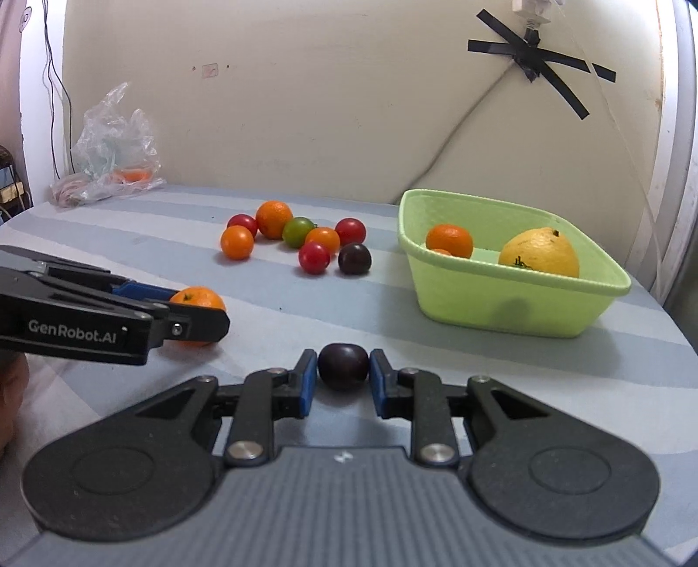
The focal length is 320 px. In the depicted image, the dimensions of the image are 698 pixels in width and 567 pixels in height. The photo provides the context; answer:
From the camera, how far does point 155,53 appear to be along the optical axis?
0.427 metres

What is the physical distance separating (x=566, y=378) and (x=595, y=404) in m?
0.027

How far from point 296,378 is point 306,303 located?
121 millimetres

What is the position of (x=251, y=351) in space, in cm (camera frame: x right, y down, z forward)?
(-5.2, 3.9, 17.9)

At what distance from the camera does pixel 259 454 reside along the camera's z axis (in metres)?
0.057

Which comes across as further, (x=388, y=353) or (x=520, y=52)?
(x=520, y=52)

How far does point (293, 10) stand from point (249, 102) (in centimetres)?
16.8

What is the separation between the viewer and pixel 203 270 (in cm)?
25.7

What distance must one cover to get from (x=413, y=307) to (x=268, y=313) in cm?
9.9

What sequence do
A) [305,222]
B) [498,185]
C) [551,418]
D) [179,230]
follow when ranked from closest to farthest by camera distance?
[551,418] → [305,222] → [179,230] → [498,185]

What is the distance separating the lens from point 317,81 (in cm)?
40.6

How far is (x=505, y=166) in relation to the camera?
15.51 inches

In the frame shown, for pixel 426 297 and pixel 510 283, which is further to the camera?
pixel 426 297

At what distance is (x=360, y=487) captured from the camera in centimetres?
4.9

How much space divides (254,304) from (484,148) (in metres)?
0.368

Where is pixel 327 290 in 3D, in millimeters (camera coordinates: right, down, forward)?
(-11, 5, 238)

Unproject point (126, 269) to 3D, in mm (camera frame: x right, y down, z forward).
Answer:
(-198, -13, 252)

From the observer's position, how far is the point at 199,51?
0.414 metres

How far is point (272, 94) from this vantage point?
1.417 ft

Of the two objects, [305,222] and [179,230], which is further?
[179,230]

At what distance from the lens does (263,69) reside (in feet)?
1.354

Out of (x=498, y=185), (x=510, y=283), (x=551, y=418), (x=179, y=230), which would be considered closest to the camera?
(x=551, y=418)

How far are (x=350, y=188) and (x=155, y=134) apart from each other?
40.7 centimetres
